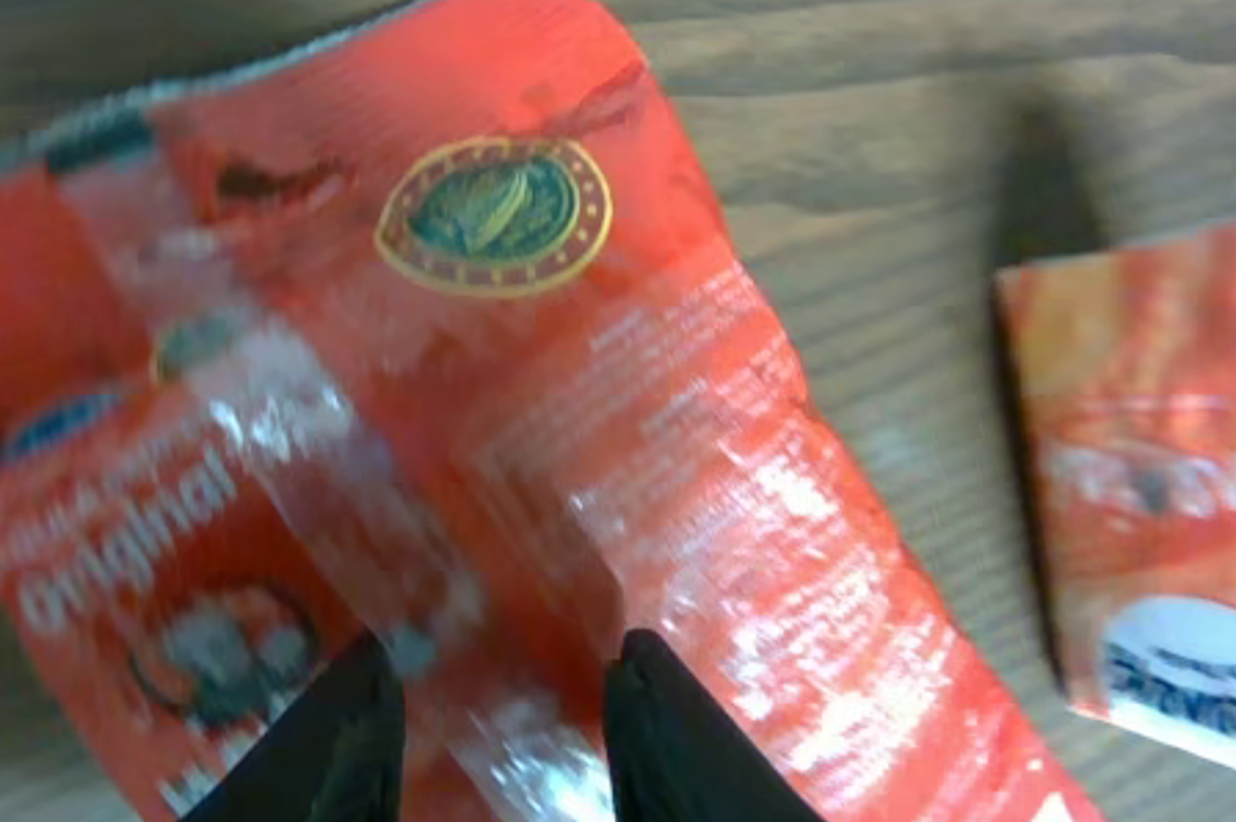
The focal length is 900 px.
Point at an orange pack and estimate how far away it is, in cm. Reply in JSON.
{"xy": [1193, 357], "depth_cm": 11.9}
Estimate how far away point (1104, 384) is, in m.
0.130
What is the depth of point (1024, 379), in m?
0.146
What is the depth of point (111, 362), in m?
0.100
